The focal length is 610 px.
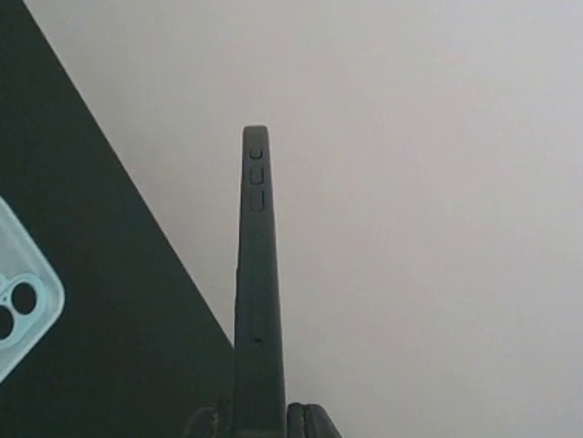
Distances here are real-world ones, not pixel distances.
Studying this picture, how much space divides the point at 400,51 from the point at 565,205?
18.5cm

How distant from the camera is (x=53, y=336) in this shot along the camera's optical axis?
50.6 cm

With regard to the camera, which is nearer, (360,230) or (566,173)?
(566,173)

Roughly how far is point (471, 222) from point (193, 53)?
0.33 m

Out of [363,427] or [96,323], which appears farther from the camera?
[363,427]

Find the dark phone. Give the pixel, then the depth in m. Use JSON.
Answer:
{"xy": [253, 287], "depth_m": 0.109}

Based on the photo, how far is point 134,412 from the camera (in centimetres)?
53.0

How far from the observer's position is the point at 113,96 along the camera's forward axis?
68.7 centimetres

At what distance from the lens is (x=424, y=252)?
556mm

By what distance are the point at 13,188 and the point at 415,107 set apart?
0.38 m

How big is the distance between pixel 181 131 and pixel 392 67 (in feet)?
0.79

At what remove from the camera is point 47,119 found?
64.1 cm

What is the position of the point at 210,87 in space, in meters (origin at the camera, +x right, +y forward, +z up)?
(-0.085, 0.625, 0.137)

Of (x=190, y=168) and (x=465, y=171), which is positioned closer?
(x=465, y=171)

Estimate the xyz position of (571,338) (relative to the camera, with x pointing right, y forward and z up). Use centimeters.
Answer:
(23.0, 51.5, -9.9)

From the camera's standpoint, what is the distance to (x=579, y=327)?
51.0cm

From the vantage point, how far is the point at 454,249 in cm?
54.4

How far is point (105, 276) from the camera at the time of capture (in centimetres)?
58.7
